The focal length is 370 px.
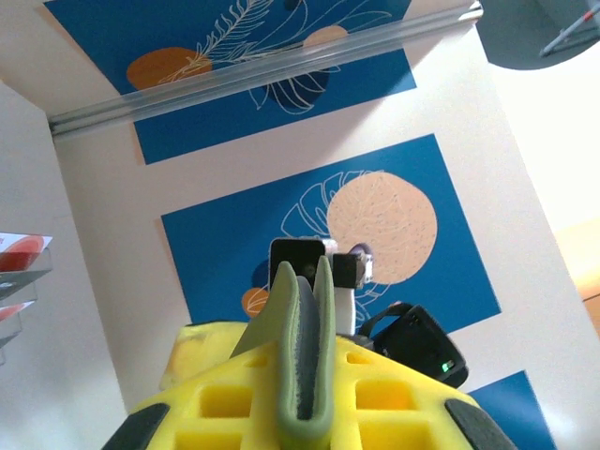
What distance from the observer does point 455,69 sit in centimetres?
84.4

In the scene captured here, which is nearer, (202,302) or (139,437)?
(139,437)

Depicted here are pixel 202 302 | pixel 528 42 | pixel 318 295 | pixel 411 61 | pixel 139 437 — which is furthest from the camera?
pixel 528 42

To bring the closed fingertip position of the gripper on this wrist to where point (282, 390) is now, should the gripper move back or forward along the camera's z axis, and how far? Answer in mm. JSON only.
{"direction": "back", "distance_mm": 27}

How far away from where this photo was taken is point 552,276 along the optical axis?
0.801 metres

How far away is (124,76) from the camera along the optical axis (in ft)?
2.240

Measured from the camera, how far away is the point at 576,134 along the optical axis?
183.1 cm

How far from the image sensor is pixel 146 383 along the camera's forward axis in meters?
0.703

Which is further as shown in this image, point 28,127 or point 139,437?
point 28,127

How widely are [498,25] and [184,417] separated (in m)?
2.602

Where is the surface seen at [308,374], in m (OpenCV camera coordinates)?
(0.002, 0.030, 0.074)

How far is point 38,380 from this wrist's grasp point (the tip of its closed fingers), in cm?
49.0

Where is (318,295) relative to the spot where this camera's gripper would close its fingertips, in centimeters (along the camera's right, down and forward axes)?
(0.3, -1.5, 1.0)

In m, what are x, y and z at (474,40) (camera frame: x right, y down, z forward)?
(0.408, -0.430, 0.855)

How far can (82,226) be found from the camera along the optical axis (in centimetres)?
72.8

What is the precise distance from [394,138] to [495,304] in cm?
41.9

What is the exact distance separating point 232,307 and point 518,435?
2.122ft

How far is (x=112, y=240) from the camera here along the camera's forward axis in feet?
2.397

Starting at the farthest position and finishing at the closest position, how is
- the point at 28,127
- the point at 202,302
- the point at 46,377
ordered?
1. the point at 202,302
2. the point at 28,127
3. the point at 46,377

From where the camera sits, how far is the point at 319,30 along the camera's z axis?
0.742 m

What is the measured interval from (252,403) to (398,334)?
9.07 inches

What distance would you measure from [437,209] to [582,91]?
1703 millimetres

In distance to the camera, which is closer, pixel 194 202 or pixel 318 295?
pixel 318 295

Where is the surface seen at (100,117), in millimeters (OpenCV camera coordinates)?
(-403, -216, 738)

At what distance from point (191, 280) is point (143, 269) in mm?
97

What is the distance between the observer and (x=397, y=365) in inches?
2.99

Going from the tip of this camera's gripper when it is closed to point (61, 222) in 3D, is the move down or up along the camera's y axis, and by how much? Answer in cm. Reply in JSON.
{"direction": "up", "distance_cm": 3.8}
